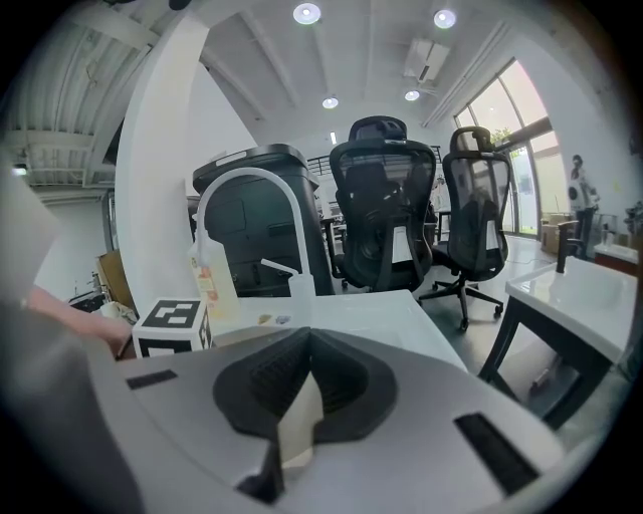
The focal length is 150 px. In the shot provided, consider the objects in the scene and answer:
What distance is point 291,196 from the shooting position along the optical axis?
286 millimetres

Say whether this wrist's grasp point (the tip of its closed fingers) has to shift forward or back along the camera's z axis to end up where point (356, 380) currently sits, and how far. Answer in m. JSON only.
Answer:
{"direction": "back", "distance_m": 0.043}

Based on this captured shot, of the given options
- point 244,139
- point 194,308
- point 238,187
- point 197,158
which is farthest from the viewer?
point 244,139

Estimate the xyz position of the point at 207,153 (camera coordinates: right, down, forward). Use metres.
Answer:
(-1.248, -1.186, 1.327)

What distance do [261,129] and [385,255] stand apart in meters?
5.34

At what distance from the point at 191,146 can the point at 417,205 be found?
207.4 cm

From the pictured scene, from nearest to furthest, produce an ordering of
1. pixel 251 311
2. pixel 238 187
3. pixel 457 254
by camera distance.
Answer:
pixel 251 311
pixel 238 187
pixel 457 254

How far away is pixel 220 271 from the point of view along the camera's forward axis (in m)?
0.37

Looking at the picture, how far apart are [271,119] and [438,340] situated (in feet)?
18.73

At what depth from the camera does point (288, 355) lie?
0.08 metres

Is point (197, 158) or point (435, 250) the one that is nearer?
point (435, 250)

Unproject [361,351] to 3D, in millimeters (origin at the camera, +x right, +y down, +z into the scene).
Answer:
(24, 50, 70)

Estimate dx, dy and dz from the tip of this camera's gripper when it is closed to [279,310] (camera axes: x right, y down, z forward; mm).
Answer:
(-94, 100, 298)

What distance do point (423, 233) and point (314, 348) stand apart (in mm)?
823

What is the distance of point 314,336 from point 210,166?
26.26 inches

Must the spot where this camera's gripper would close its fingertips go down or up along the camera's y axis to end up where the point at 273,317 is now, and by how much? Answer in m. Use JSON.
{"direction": "down", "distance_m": 0.111}

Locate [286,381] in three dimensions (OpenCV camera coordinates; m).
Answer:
(-0.019, 0.080, 0.080)

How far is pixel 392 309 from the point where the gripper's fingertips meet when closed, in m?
0.29

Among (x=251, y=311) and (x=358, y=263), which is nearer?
(x=251, y=311)

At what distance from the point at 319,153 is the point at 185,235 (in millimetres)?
5150

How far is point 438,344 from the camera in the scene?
7.17 inches

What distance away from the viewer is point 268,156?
475 millimetres

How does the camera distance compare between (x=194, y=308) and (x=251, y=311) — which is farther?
(x=251, y=311)

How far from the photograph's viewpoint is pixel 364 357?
6.5cm

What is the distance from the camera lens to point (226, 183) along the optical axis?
525 millimetres

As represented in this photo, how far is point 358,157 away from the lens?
21.38 inches

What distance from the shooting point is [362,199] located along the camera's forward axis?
621 mm
